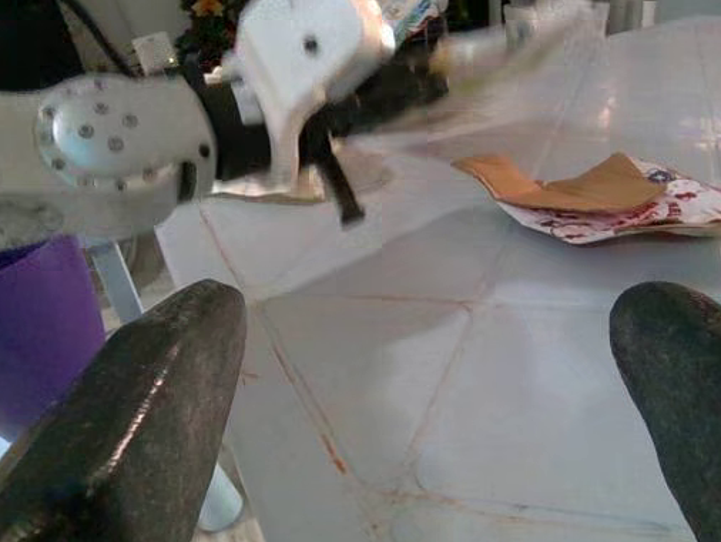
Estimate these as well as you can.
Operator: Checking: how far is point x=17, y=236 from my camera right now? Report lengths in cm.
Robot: 23.3
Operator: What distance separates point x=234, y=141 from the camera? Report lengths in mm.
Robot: 253
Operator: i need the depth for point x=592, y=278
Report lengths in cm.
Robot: 26.7
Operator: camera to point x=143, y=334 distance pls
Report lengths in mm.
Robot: 74
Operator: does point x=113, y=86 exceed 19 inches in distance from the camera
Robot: No
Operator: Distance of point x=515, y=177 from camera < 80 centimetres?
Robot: Yes
